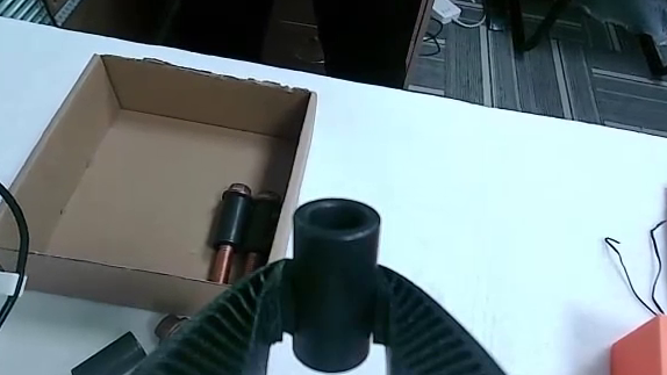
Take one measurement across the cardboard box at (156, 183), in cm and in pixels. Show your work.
Actual span ≈ 15.8 cm
Endpoints: (133, 306), (179, 68)
Span in the image = sqrt((179 - 133)^2 + (306 - 68)^2) = 242 px
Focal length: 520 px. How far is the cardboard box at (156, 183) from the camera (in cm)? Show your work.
Depth = focal length * actual span / span in the image = 520 * 15.8 / 242 = 34.0 cm
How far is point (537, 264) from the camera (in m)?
0.35
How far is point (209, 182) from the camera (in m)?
0.35
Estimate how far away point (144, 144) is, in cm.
36.7
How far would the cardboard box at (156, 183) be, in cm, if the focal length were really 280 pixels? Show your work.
Depth = focal length * actual span / span in the image = 280 * 15.8 / 242 = 18.3 cm
